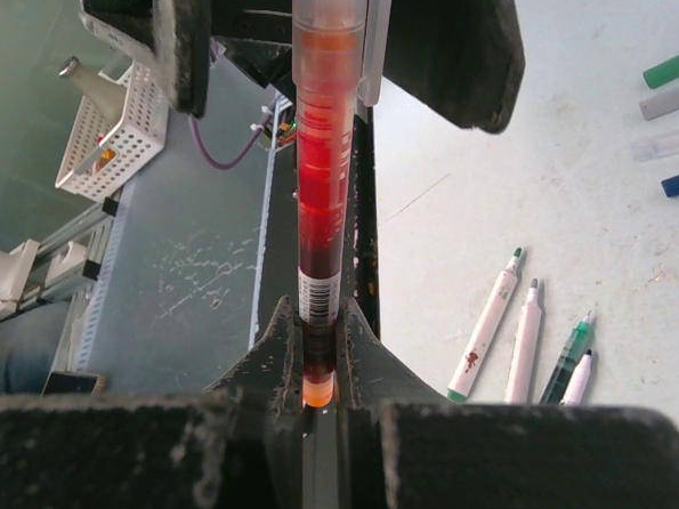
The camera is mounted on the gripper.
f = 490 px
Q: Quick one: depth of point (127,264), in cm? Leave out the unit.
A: 72
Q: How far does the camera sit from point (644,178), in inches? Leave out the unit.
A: 12
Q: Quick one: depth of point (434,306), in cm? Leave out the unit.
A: 37
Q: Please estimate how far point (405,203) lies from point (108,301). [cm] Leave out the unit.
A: 50
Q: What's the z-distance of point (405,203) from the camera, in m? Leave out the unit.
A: 0.43
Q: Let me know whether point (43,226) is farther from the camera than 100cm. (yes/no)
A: yes
